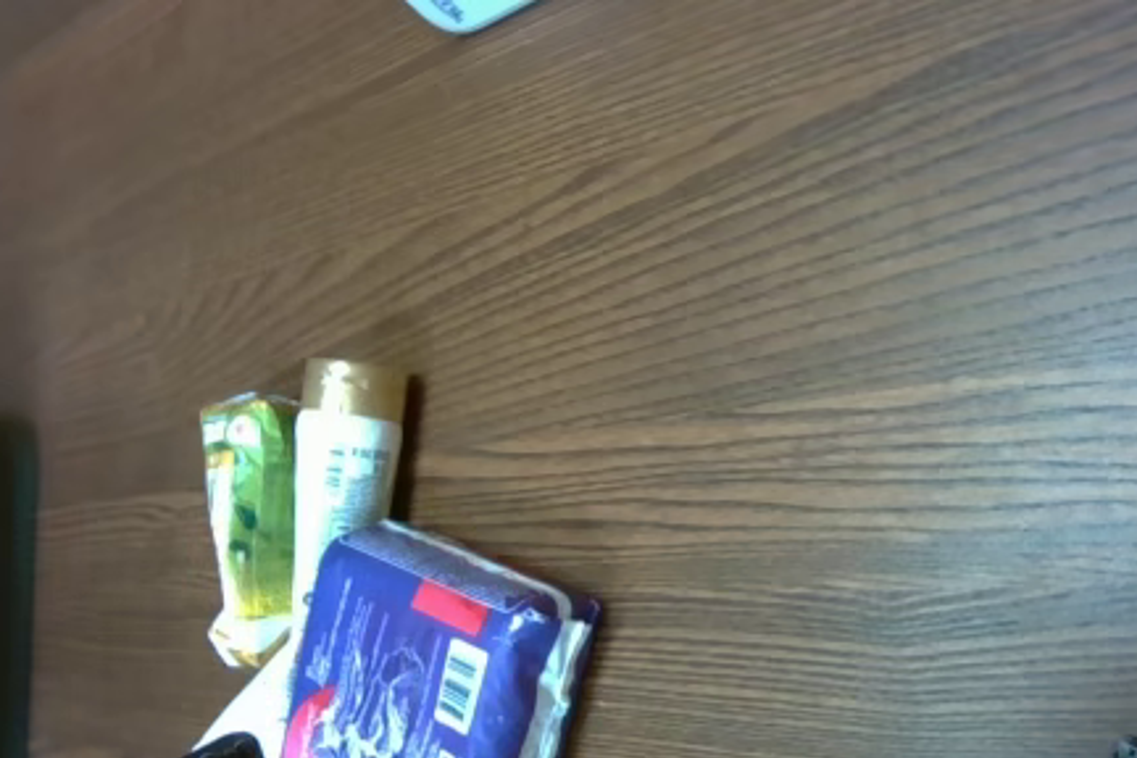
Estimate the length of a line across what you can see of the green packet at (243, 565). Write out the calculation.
Real span ≈ 13.5 cm
Edges: (240, 664), (250, 394)
Span in pixels = √((250 − 240)² + (664 − 394)²) = 270 px
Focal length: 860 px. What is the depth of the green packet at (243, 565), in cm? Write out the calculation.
Depth = focal length × real span / span in pixels = 860 × 13.5 / 270 = 43.0 cm
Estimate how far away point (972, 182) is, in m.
0.300
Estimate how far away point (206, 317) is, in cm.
52.7
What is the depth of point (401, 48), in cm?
45.6
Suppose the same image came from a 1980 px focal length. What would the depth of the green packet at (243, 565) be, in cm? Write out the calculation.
Depth = focal length × real span / span in pixels = 1980 × 13.5 / 270 = 99.0 cm
